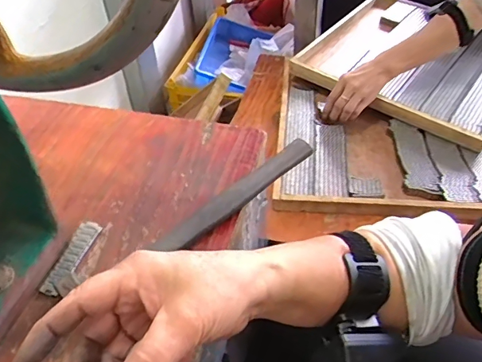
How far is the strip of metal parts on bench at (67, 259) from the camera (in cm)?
40.8
